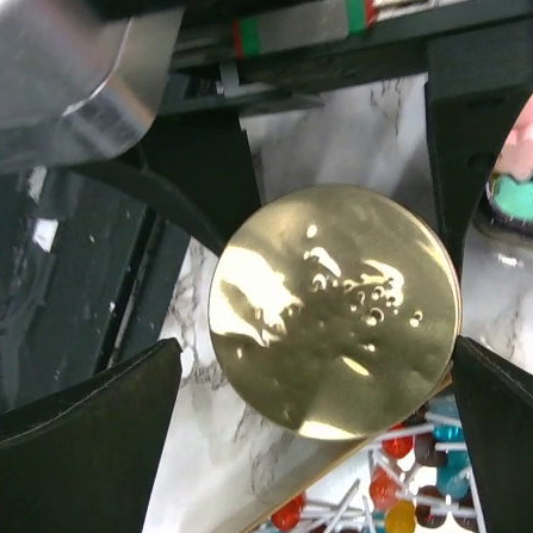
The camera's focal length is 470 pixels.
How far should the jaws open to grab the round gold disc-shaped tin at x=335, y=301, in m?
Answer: around 0.08 meters
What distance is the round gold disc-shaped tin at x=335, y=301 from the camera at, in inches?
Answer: around 6 inches
